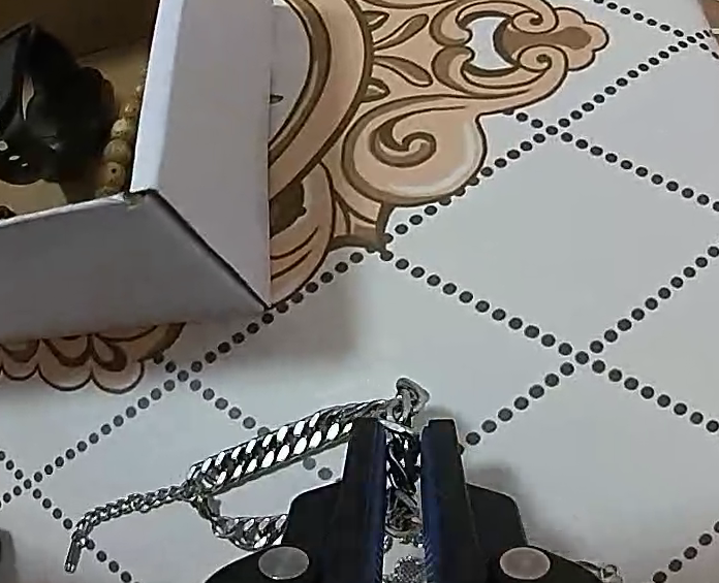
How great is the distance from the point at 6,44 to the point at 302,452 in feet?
0.49

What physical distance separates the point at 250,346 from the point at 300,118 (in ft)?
0.24

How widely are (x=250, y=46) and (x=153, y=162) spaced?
3.27 inches

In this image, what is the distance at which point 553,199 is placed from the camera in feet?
0.55

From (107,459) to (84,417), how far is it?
0.050 ft

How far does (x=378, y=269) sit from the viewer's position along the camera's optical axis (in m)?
0.17

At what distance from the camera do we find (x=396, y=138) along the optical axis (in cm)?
18.3

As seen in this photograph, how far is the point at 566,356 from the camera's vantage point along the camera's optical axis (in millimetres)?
153

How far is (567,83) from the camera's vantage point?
0.586ft

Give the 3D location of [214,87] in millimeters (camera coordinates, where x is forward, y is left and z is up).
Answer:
(141, 34, 47)

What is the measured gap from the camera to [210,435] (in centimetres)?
16.3

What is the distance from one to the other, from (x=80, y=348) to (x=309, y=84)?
0.358 feet

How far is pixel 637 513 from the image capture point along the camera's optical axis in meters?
0.14

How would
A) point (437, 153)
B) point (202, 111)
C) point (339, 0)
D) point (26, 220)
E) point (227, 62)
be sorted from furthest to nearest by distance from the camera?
1. point (339, 0)
2. point (437, 153)
3. point (227, 62)
4. point (202, 111)
5. point (26, 220)

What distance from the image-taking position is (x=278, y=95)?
7.76 inches

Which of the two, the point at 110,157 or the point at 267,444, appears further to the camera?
the point at 110,157

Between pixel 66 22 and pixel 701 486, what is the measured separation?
250mm

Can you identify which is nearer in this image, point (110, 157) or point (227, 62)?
point (227, 62)

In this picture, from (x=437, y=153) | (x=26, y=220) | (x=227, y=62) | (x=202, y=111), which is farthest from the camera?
(x=437, y=153)

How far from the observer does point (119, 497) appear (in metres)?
0.16

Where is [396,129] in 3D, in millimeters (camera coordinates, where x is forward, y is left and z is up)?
(184, -11, 48)

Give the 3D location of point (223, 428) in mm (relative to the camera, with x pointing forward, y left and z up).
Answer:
(163, 36, -36)

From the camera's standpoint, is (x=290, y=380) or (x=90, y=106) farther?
(x=90, y=106)
